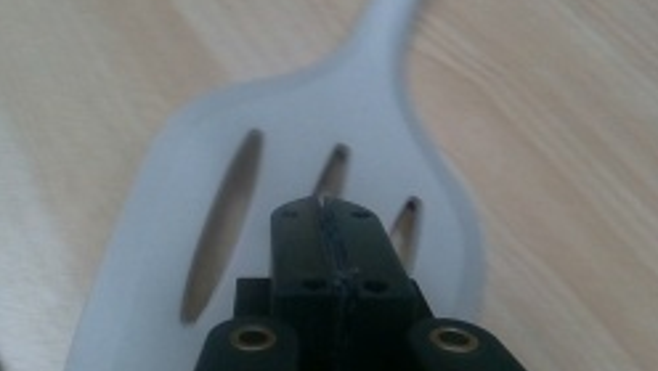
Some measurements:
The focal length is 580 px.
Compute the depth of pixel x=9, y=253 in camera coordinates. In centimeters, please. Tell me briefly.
Measured from the camera, pixel x=9, y=253 is 12.4 centimeters away.
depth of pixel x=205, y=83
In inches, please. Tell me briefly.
In camera coordinates, pixel x=205, y=83 has a depth of 6.1 inches.
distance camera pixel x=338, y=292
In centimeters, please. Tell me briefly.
Relative to the camera, pixel x=338, y=292 sits at a depth of 7.9 centimeters.
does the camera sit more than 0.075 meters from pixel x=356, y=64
Yes
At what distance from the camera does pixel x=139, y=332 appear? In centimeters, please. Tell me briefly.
Pixel x=139, y=332 lies at roughly 10.6 centimeters from the camera.
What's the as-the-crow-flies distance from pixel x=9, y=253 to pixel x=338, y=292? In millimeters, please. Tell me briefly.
The estimated distance from pixel x=338, y=292 to pixel x=9, y=253 is 87 millimeters.
